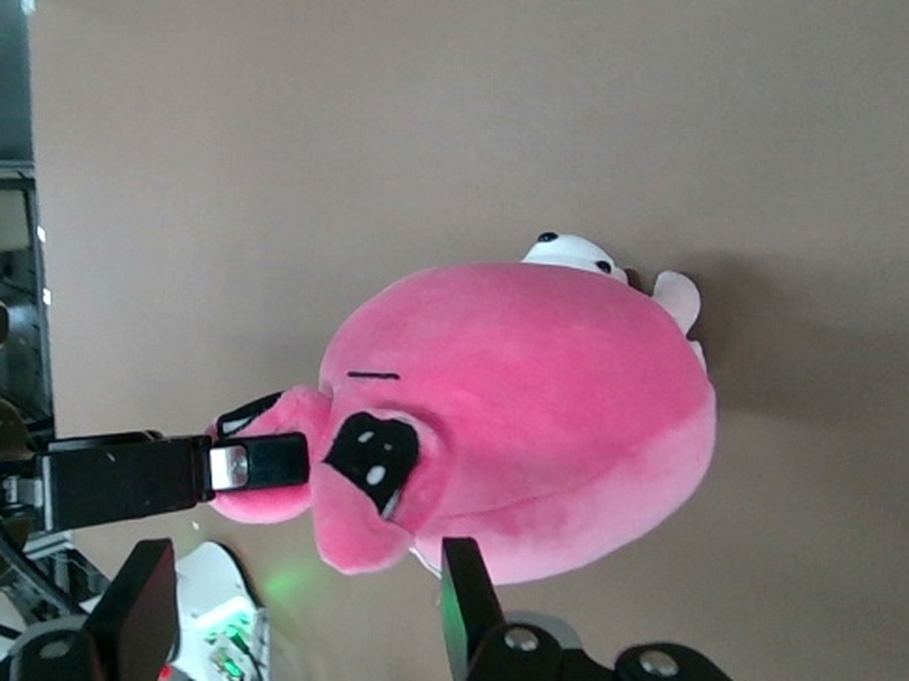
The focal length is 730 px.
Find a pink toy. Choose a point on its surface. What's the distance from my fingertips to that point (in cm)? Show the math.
Where the fingertips would meet: pixel (305, 569), depth ≈ 16.4 cm
Pink toy: pixel (521, 406), depth ≈ 26.3 cm
Ahead = object depth - fingertip depth = 26.3 - 16.4 = 9.9 cm
Right of the fingertips ≈ 7.2 cm
Down from the fingertips ≈ -2.3 cm
Total distance = sqrt(ahead^2 + right^2 + down^2) = sqrt(9.9^2 + 7.2^2 + (-2.3)^2) = 12.5 cm
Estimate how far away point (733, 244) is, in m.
0.54
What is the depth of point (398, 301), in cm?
30.2
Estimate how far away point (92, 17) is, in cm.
125.5
